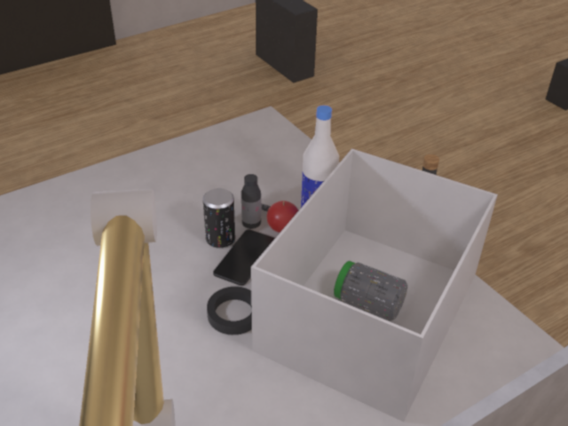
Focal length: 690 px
[INFO] measured depth of the can located at 219,217: 1.44 meters
[INFO] closer to viewer the surface at 489,265 vs the bottle located at 250,202: the bottle located at 250,202
[INFO] camera range to the jar located at 370,290: 1.31 meters
[INFO] camera range to the surface at 167,387: 1.22 meters
[INFO] distance from camera to the surface at 484,272: 2.80 meters
[INFO] the can located at 219,217 ↔ the surface at 167,387 distance: 0.38 meters
[INFO] depth order the surface at 511,307 vs the surface at 276,193 - farther: the surface at 276,193
[INFO] distance from camera to the surface at 281,224: 1.50 meters
